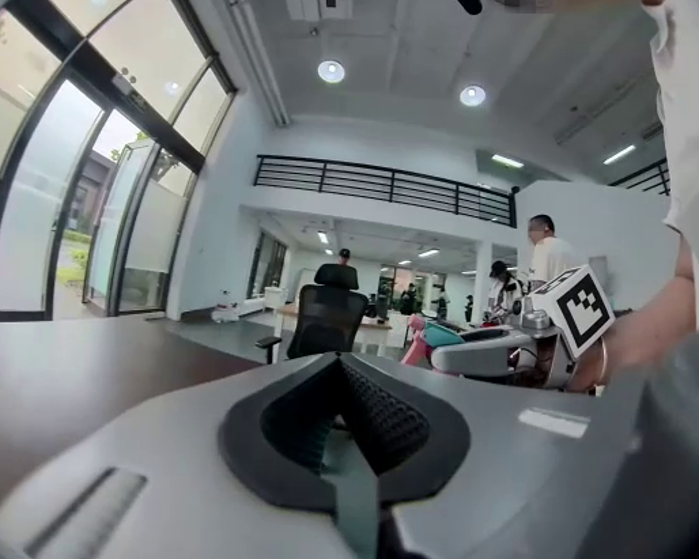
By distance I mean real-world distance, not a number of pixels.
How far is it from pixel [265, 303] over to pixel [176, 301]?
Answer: about 139.3 inches
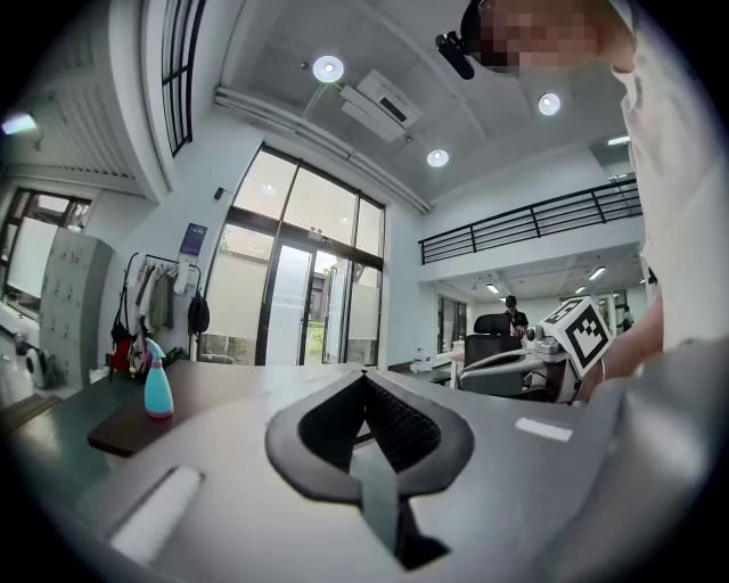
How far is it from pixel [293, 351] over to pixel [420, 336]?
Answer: about 128.0 inches
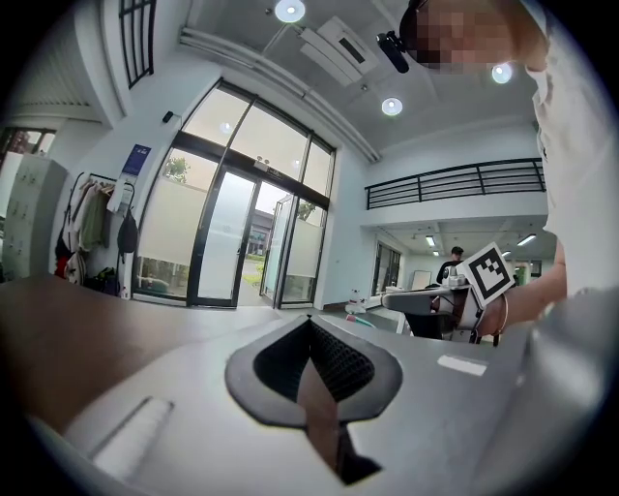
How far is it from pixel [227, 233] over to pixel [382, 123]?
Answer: about 191.0 inches
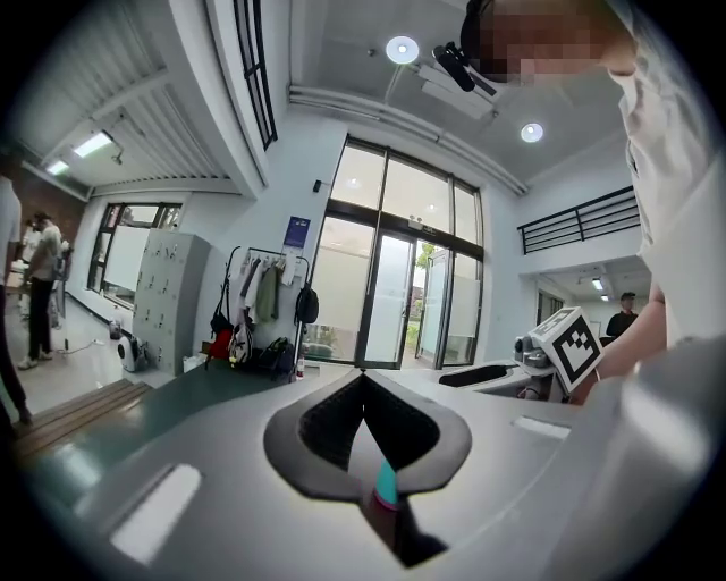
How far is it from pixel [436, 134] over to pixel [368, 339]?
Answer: about 161.3 inches
